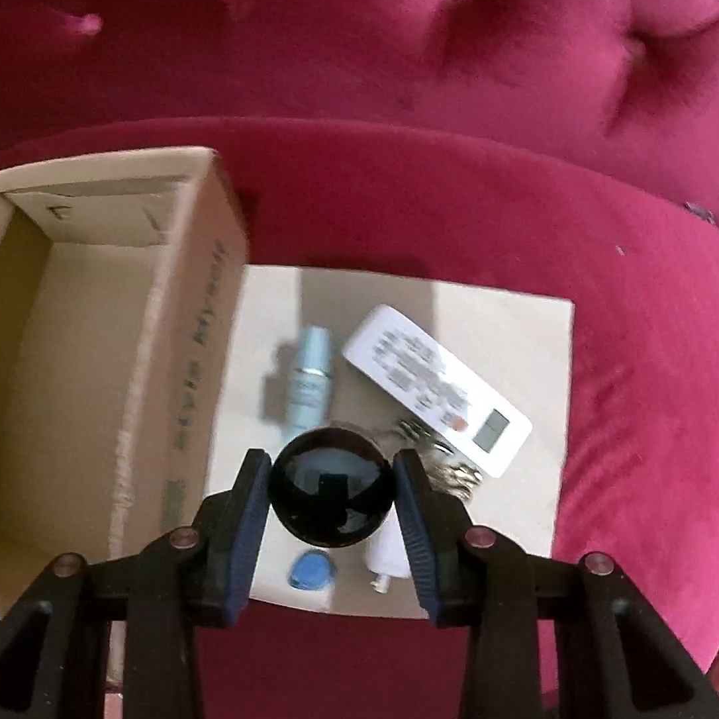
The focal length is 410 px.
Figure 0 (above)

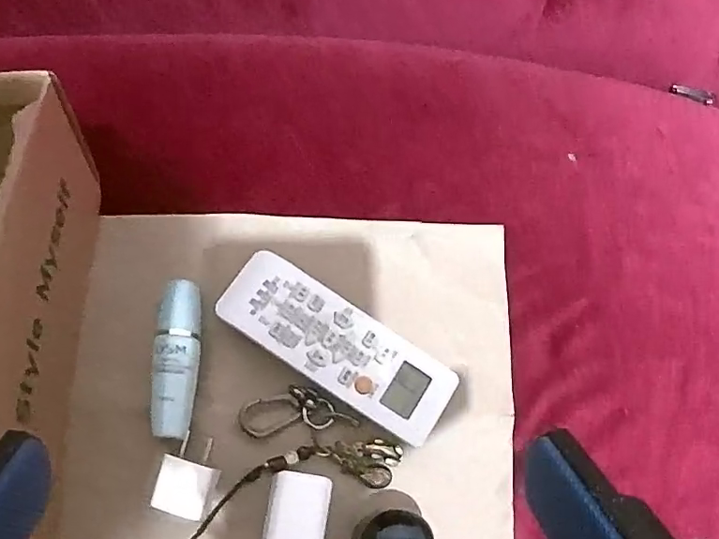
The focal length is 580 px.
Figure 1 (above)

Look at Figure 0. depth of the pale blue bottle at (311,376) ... 25 cm
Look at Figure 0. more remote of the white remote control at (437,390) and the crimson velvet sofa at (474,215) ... the crimson velvet sofa
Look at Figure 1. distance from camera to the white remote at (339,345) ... 29 cm
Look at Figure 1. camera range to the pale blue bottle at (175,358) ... 29 cm
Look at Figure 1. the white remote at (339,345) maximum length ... 13 cm
